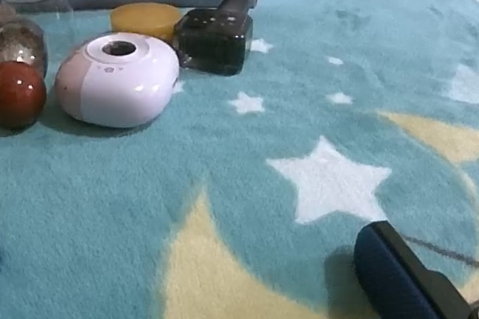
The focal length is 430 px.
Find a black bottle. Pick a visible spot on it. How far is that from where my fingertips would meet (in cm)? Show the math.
Where the fingertips would meet: at (179, 220), depth ≈ 12.9 cm
Black bottle: at (211, 37), depth ≈ 19.4 cm
Ahead = object depth − fingertip depth = 19.4 − 12.9 = 6.5 cm
Right of the fingertips ≈ 1.5 cm
Down from the fingertips ≈ -6.6 cm
Total distance = √(ahead² + right² + down²) = √(6.5² + 1.5² + (-6.6)²) = 9.4 cm
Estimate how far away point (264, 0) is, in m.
0.290
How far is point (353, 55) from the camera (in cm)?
21.7
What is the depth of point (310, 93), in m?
0.185
